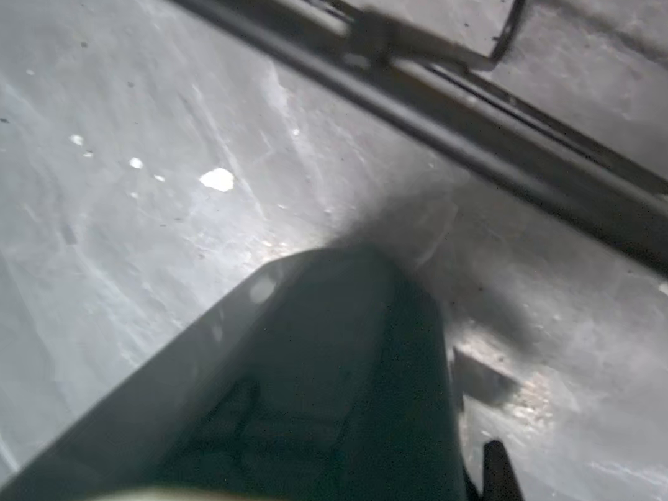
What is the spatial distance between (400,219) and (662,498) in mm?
146

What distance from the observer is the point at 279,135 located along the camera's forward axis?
6.76 inches

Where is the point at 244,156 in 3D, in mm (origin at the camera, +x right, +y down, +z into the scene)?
(-32, -35, 179)

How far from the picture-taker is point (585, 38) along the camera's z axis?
0.118 metres

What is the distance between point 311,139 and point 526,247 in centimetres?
9.0

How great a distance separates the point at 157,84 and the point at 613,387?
0.208 meters

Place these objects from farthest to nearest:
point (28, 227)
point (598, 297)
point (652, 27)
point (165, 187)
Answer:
1. point (28, 227)
2. point (165, 187)
3. point (598, 297)
4. point (652, 27)

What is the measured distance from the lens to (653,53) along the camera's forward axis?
0.110 meters

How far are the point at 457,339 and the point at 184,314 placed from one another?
0.118 m

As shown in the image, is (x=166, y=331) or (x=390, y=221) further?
(x=166, y=331)

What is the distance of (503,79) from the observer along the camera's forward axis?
0.431 feet

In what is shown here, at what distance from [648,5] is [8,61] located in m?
0.247

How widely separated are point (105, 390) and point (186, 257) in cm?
7.6

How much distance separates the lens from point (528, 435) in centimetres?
15.6

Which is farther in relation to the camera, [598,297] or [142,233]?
[142,233]

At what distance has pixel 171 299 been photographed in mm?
208

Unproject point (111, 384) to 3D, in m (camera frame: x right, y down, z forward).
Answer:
(-0.093, 0.055, 0.230)

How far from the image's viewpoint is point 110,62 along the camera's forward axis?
0.637 feet

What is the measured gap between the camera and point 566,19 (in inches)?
4.67

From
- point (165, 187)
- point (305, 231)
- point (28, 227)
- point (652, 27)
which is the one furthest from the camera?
point (28, 227)

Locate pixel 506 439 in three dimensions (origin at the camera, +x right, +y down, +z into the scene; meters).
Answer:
(0.069, 0.072, 0.160)

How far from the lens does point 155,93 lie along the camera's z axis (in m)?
0.189
